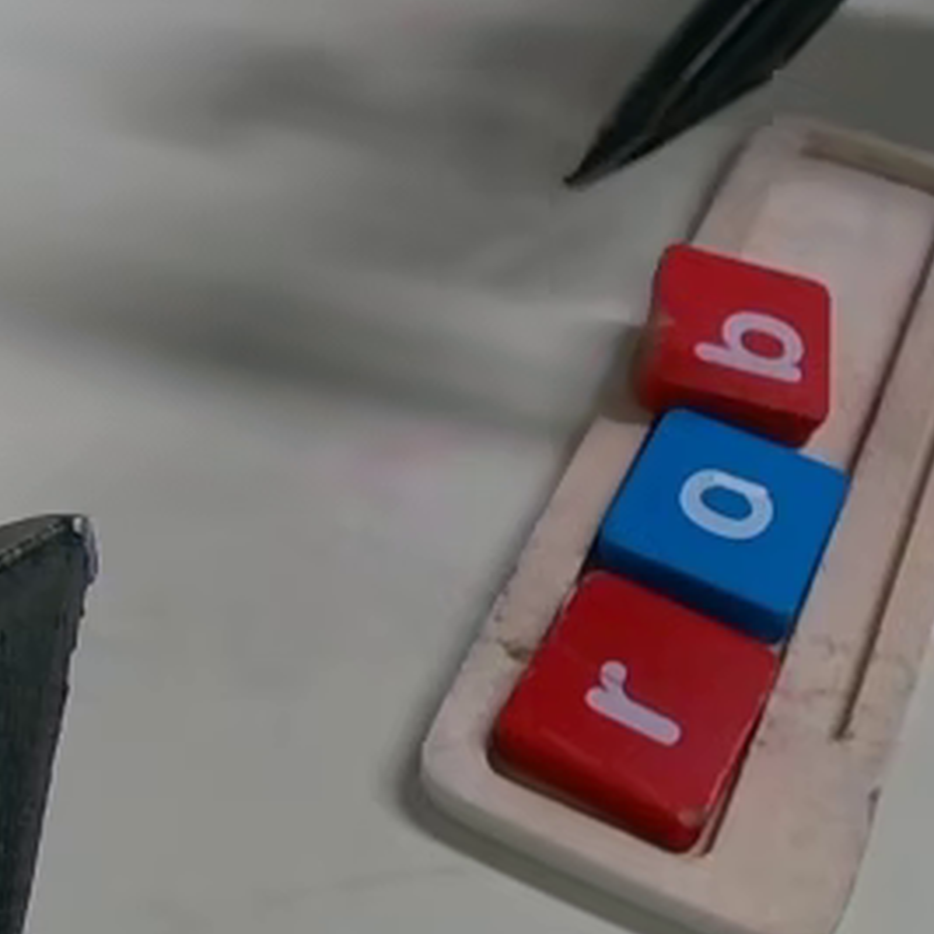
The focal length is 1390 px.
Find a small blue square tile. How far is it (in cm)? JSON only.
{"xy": [722, 515], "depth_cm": 21.8}
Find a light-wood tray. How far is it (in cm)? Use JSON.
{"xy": [921, 243], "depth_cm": 27.4}
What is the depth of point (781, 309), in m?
0.248
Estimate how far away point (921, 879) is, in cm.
19.2
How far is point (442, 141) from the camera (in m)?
0.290
